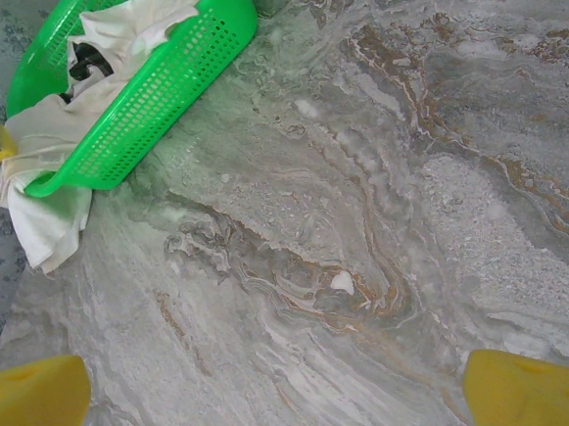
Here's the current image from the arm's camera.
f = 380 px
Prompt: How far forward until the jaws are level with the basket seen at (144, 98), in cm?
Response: 36 cm

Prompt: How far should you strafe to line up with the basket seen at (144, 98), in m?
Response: 0.14 m to the left

